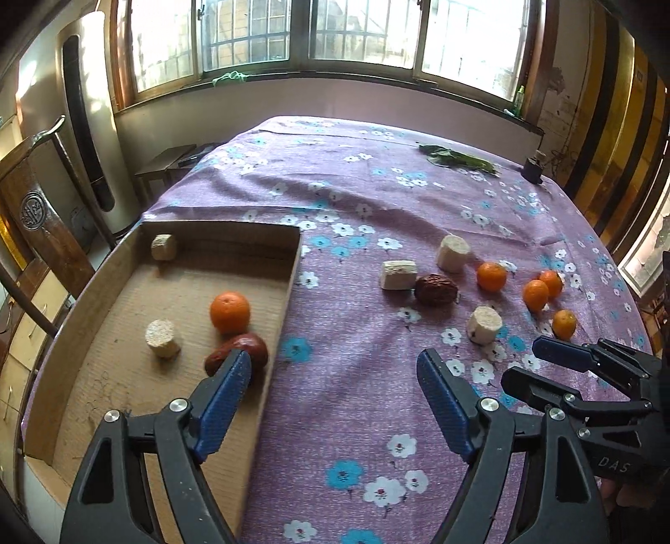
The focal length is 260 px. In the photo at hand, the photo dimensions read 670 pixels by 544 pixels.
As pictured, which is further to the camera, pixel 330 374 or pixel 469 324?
pixel 469 324

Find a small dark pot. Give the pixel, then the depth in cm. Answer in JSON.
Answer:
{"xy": [533, 169], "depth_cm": 48.5}

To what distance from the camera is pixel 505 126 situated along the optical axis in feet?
3.125

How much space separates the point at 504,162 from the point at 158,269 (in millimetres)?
819

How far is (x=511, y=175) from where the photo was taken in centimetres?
50.7

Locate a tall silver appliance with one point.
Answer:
(90,121)

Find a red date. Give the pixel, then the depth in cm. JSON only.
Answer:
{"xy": [255, 347], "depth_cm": 16.4}

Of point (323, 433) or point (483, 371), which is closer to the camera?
point (323, 433)

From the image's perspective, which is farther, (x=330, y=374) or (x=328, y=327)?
(x=328, y=327)

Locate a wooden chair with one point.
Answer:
[37,218]

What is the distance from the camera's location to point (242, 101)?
3.551 feet

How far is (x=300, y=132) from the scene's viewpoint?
0.535 m

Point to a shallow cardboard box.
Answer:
(292, 268)

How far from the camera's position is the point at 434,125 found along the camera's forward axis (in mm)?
1060

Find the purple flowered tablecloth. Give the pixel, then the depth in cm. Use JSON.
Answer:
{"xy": [356, 201], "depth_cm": 31.6}

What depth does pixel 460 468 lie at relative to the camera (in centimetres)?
13.5

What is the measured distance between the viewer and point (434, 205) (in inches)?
13.70

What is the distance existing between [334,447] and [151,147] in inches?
77.77

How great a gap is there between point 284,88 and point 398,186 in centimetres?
112.2

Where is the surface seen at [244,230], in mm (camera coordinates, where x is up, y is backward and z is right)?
(51, -240, -89)

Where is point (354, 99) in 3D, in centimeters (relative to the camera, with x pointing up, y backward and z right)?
(90.9, -104.2, 10.0)

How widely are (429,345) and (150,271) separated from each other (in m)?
0.296

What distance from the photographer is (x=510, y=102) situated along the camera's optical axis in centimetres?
91.6
